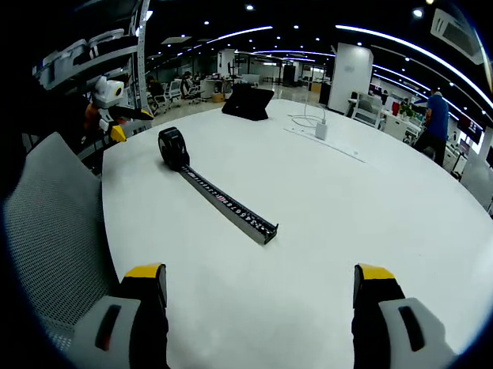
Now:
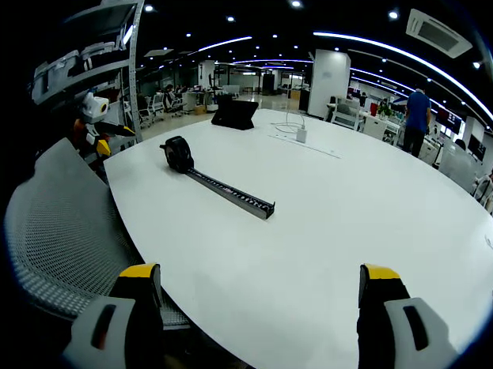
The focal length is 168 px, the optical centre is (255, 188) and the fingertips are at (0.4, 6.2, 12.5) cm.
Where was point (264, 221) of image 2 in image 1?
[262, 247]
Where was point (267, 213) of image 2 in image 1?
[265, 238]
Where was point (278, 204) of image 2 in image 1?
[282, 225]
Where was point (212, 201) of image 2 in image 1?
[203, 209]
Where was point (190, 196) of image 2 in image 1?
[180, 200]
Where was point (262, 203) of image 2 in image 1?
[262, 222]
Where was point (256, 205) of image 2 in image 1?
[254, 224]
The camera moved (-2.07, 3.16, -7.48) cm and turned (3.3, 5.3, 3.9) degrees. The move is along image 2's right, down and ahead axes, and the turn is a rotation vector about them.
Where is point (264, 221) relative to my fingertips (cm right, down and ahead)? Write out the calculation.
Match in image 1: (262, 247)
Lens distortion: small
Corrected for the turn = (262, 247) rotated by (-3.3, -5.3, -3.9) degrees = (251, 258)
Parallax in y = 258 - 221 = 37 px
Pixels from centre = 258 - 188 = 70 px
Depth = (focal length × move down - pixels from centre × move ahead) / parallax = (168 × 3.16 - 70 × (-7.48)) / 37 = (530.88 - (-523.6)) / 37 = 1054.48 / 37 = 28.5 cm
Right of the camera = (x - centre x) × depth / focal length = (264 - 255) × 28.5 / 168 = 1.5 cm
Down from the camera = (y - centre y) × depth / focal length = (221 - 188) × 28.5 / 168 = 5.6 cm
From the fingertips = (right, down, depth) - fingertips = (1.5, 5.6, 28.5) - (0.4, 6.2, 12.5) = (1.1, -0.6, 16.0) cm
Is that point where the fingertips would close? no
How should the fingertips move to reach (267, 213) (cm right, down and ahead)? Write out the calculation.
Match in image 1: (265, 238)
Lens distortion: small
Corrected for the turn = (265, 238) rotated by (-3.3, -5.3, -3.9) degrees = (253, 248)
Parallax in y = 248 - 213 = 35 px
Pixels from centre = 248 - 188 = 60 px
Depth = (focal length × move down - pixels from centre × move ahead) / parallax = (168 × 3.16 - 60 × (-7.48)) / 35 = (530.88 - (-448.8)) / 35 = 979.68 / 35 = 28.0 cm
Right of the camera = (x - centre x) × depth / focal length = (267 - 255) × 28.0 / 168 = 2.0 cm
Down from the camera = (y - centre y) × depth / focal length = (213 - 188) × 28.0 / 168 = 4.2 cm
From the fingertips = (right, down, depth) - fingertips = (2.0, 4.2, 28.0) - (0.4, 6.2, 12.5) = (1.6, -2.0, 15.5) cm
Is that point where the fingertips would close? no
